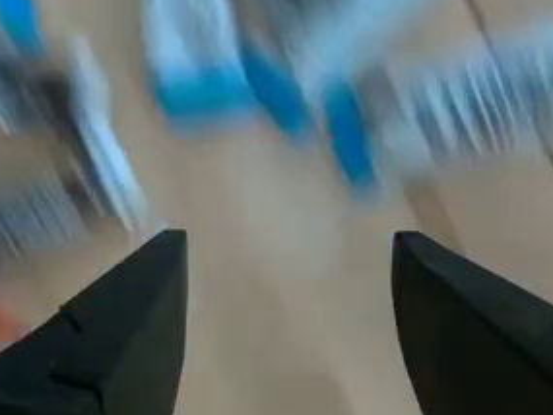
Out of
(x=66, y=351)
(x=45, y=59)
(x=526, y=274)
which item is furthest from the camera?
(x=45, y=59)

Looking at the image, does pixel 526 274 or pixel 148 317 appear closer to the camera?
pixel 148 317

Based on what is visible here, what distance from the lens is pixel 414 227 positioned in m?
0.199

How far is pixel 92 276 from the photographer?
219 mm

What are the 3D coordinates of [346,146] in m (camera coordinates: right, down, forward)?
(0.022, -0.020, 0.202)

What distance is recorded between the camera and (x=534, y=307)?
7.8 centimetres

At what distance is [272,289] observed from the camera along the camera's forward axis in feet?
0.680

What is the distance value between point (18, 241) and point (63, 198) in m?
0.023

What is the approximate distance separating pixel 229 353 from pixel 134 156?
0.074 meters

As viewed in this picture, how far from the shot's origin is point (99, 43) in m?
0.218

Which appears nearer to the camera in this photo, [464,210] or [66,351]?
[66,351]

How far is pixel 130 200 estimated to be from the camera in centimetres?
21.6

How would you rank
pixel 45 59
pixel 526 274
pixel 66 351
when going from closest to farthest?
pixel 66 351 < pixel 526 274 < pixel 45 59

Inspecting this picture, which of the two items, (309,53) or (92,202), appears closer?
(309,53)

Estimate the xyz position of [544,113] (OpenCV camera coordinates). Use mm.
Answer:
(80, -29, 192)

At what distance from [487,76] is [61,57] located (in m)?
0.143

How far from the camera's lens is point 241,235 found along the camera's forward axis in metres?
0.209

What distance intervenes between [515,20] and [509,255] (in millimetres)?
72

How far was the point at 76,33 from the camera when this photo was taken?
0.716 ft

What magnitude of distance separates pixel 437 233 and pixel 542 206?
31 millimetres

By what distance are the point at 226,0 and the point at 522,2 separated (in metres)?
0.093

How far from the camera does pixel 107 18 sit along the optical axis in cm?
21.8

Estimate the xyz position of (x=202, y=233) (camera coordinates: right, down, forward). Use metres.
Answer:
(-0.025, 0.008, 0.212)
